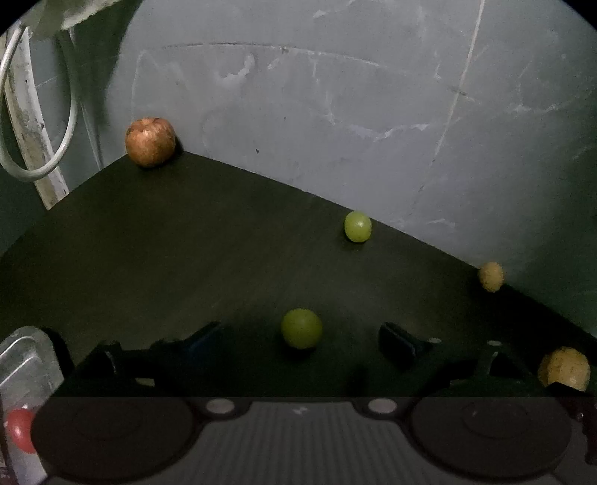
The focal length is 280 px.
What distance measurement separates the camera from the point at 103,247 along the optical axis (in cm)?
20.4

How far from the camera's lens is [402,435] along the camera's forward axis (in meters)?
0.046

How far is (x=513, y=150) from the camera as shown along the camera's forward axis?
0.513 feet

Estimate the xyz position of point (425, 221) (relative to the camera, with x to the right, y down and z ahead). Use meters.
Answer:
(0.115, -0.034, 0.241)

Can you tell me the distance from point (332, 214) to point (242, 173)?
0.114 m

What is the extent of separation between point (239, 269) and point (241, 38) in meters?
0.210

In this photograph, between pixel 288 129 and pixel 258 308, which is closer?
pixel 258 308

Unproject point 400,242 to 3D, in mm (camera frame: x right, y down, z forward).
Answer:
(90, -14, 245)

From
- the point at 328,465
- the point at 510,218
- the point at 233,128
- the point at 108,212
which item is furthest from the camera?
the point at 233,128

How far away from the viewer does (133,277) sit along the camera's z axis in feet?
0.620

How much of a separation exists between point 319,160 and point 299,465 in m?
0.249

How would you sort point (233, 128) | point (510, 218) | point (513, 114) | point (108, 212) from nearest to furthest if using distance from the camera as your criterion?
point (513, 114), point (510, 218), point (108, 212), point (233, 128)

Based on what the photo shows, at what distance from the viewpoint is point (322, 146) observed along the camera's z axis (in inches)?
9.44

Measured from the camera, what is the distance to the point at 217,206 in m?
0.251

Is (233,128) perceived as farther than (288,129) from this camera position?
Yes

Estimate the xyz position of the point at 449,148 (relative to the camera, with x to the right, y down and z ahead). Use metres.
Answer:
(0.117, -0.087, 0.186)

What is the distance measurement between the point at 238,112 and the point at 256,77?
0.151ft

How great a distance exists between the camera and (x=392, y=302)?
201 millimetres

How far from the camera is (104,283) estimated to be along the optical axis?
0.181m

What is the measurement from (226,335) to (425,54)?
0.793ft

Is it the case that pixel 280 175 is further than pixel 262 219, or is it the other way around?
pixel 280 175

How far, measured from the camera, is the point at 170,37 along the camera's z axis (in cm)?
20.8

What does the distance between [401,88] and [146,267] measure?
0.244m
